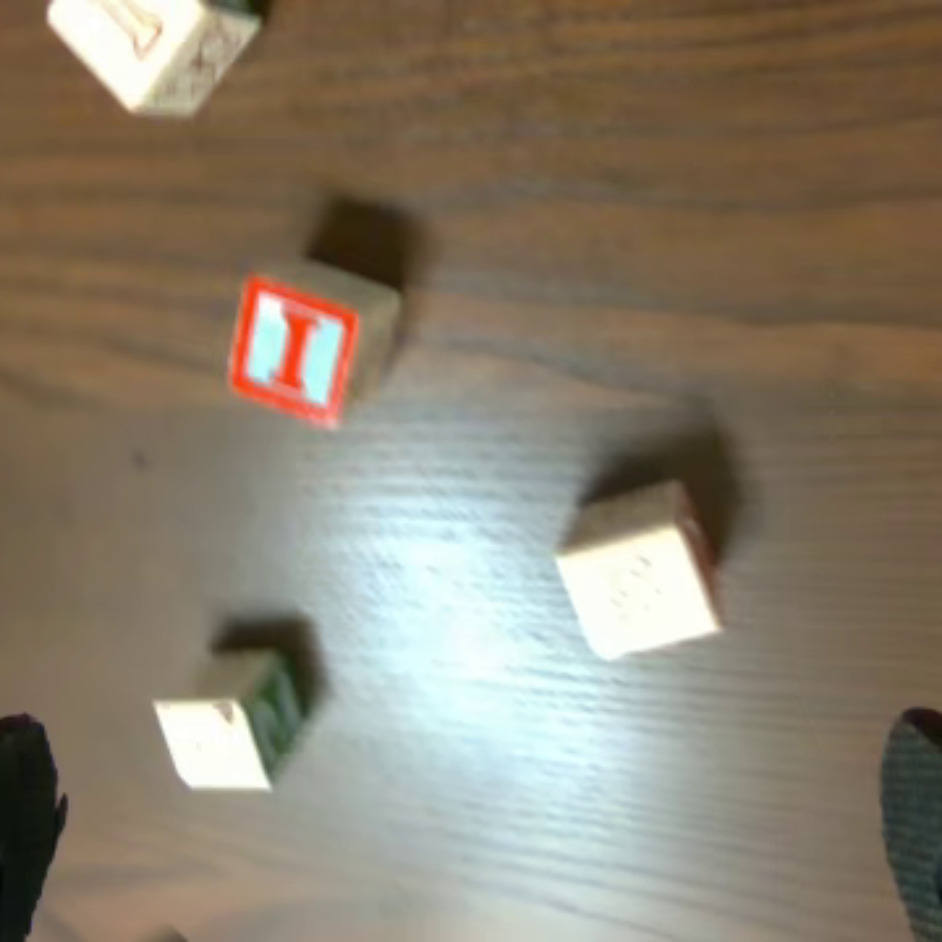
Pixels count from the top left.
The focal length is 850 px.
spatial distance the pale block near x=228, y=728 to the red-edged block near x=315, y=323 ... 12.6 centimeters.
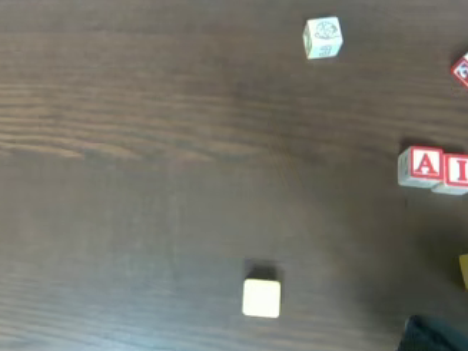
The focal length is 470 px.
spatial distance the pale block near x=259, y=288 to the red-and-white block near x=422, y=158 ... 18.7 centimeters.
